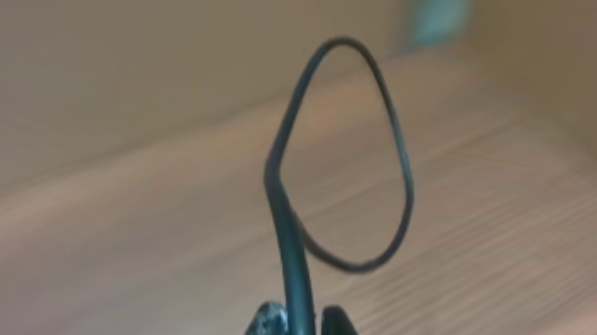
| true distance pixel column 220, row 19 to pixel column 158, row 173 | 7 inches |
| real distance pixel column 198, row 134 to pixel column 555, row 207 | 15 inches |
| distance camera to pixel column 151, row 271 | 20 inches |
| Distance (pixel column 396, row 173, pixel column 151, row 271) | 10 inches |
